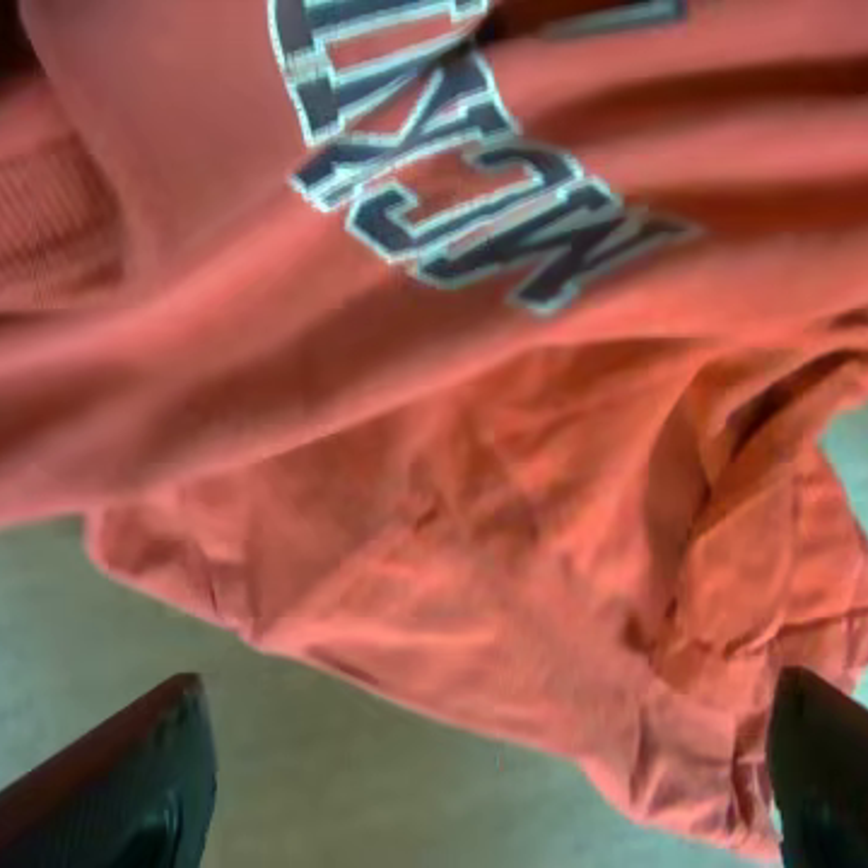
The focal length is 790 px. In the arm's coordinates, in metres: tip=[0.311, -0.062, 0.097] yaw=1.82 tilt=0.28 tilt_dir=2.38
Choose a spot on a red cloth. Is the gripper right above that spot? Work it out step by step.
Red cloth: at (449, 466)
Spot straight below the gripper: (400, 465)
Gap right in the picture ≈ 0.014 m
Gap up in the picture ≈ -0.005 m
Picture right, in the arm's axes = (cos(yaw), sin(yaw)) = (cos(1.82), sin(1.82)) = (-0.247, 0.969)
Picture up, in the arm's axes = (-sin(yaw), cos(yaw)) = (-0.969, -0.247)
Move = gap right × picture right + gap up × picture up = 0.014 × (-0.247, 0.969) + (-0.005) × (-0.969, -0.247) = (0.001, 0.015) m
Target = tip + move = (0.311, -0.062) + (0.001, 0.015) = (0.312, -0.047) m
Length of the move = √(0.001² + 0.015²) = 0.015 m
Lined up (within 0.02 m)? 0.015 < 0.02, so yes
